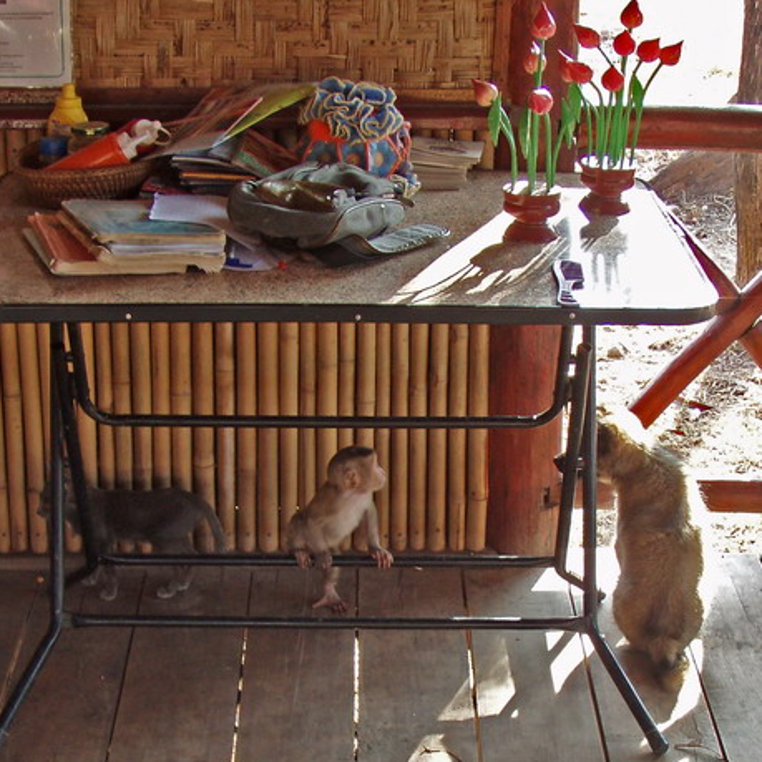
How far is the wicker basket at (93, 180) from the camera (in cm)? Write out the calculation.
Endpoints: (13, 170), (140, 187)
Real size ≈ 25.6 cm
Size in the image = √((140 − 13)² + (187 − 170)²) = 128 px
Focal length ≈ 1460 px
Distance = focal length × real size / size in the image = 1460 × 25.6 / 128 = 292.0 cm
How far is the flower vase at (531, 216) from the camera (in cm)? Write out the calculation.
Endpoints: (502, 206), (560, 206)
Real size ≈ 11.4 cm
Size in the image = 560 − 502 = 58 px
Distance = focal length × real size / size in the image = 1460 × 11.4 / 58 = 287.0 cm
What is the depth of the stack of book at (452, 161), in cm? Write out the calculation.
Endpoints: (410, 153), (483, 153)
Real size ≈ 16.0 cm
Size in the image = 483 − 410 = 73 px
Distance = focal length × real size / size in the image = 1460 × 16.0 / 73 = 320.0 cm
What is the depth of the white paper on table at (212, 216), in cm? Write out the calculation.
Endpoints: (150, 208), (258, 241)
Real size ≈ 21.9 cm
Size in the image = √((258 − 150)² + (241 − 208)²) = 113 px
Distance = focal length × real size / size in the image = 1460 × 21.9 / 113 = 283.0 cm
